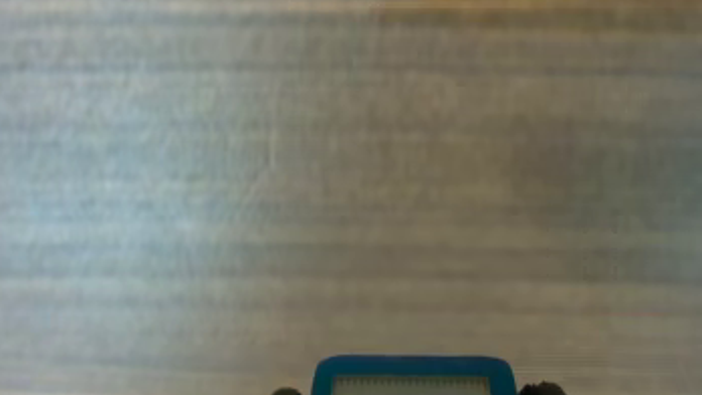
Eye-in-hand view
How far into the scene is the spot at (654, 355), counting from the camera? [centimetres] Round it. 19 cm
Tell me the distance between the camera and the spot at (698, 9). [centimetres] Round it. 13 cm
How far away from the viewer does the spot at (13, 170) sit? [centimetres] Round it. 18 cm
